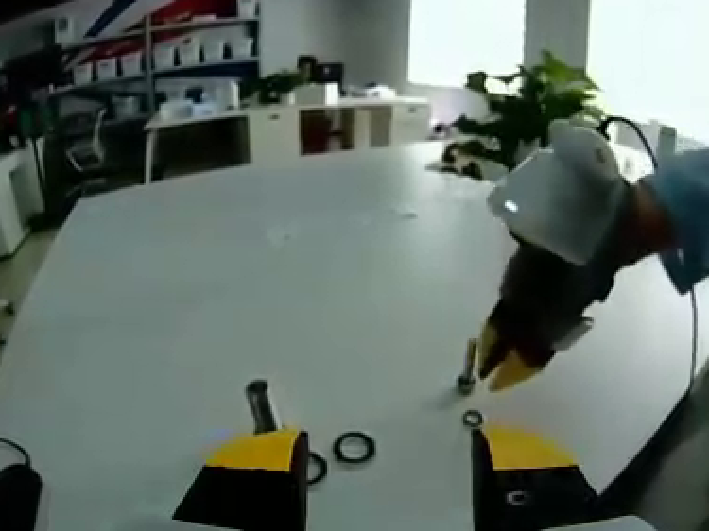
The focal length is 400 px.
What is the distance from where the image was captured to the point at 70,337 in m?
0.428

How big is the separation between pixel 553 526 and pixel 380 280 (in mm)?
494

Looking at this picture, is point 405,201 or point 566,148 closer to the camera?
point 566,148

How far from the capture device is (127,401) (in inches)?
13.49

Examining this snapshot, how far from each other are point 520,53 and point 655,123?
146.2 cm

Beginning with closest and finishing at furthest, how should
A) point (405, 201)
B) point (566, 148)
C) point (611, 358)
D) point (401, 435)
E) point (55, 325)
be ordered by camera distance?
point (566, 148), point (401, 435), point (611, 358), point (55, 325), point (405, 201)

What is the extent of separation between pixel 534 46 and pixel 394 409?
329.6 cm

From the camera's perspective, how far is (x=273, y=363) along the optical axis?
0.403 m

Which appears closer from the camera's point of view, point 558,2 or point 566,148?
point 566,148

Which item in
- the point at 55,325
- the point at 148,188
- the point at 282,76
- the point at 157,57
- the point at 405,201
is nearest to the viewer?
the point at 55,325

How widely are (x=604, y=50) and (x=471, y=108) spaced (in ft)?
5.502

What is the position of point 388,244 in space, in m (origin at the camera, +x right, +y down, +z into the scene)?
(0.056, -0.034, 0.654)

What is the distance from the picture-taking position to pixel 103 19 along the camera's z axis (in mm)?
4025

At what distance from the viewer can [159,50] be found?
4341mm

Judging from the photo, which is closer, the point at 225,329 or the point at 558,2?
the point at 225,329

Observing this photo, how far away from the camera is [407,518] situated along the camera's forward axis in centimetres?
24.5

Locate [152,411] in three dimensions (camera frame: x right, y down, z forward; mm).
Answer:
(-199, 141, 335)

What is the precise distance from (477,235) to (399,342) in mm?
328

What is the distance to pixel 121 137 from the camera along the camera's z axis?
14.550 feet

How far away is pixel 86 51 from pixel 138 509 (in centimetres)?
617.7

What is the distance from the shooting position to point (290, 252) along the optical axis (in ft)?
2.080

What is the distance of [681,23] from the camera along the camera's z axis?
1477 millimetres

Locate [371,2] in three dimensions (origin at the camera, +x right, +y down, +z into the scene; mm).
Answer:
(181, -3727, 4791)
